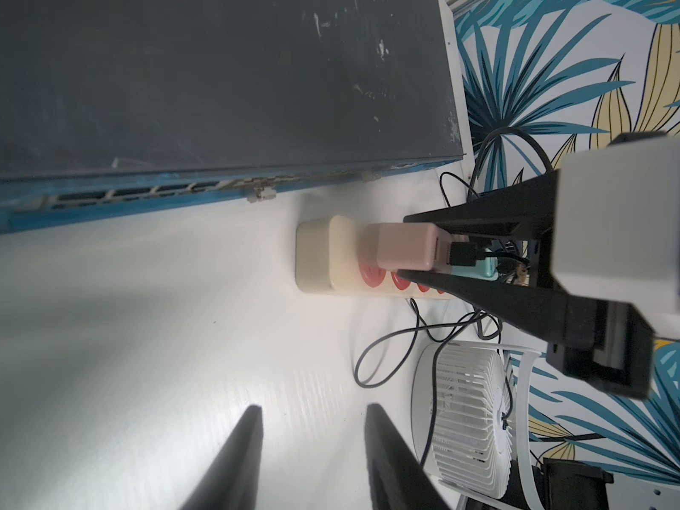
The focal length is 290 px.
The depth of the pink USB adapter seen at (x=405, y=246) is 17.0 cm.
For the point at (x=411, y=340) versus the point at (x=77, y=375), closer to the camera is the point at (x=77, y=375).
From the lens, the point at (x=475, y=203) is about 15.8 cm away.
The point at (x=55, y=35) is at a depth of 6.5 cm.
